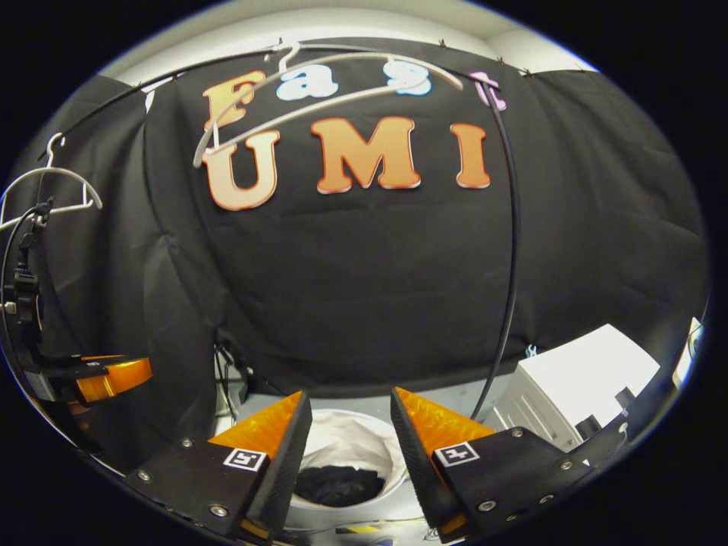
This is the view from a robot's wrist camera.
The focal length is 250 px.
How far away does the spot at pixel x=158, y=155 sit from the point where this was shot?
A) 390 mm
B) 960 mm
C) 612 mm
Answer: C)
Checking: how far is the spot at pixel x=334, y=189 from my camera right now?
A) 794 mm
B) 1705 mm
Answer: A)
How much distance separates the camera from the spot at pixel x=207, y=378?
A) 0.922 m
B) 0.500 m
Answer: A)
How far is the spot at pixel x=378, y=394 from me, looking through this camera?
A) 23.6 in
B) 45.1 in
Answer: B)
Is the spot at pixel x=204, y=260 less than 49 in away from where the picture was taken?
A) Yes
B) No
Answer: A)
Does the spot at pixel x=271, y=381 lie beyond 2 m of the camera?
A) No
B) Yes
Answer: A)
